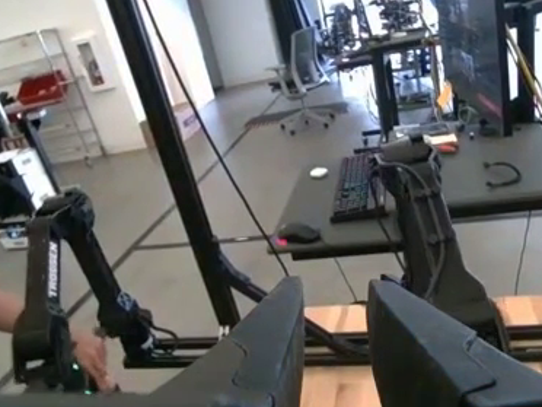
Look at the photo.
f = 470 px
Operator: I need the actual distance from the surface at (262, 396) to the surface at (211, 190), not the on-screen one.
Robot: They're about 4.30 meters apart.
Operator: I need the actual distance from the surface at (290, 369) to the surface at (16, 172), not the on-screen one.
Robot: They're about 4.45 meters apart.
Operator: I need the actual distance from the surface at (244, 239) to the surface at (367, 54), not the on-screen one.
Robot: They're about 1.87 meters apart.
Operator: Find the distance between the surface at (211, 190) and the camera.
Robot: 4.33 meters, roughly.
Operator: Taking 6.5 meters as the threshold, is the surface at (244, 239) beyond it from the camera?
Robot: No
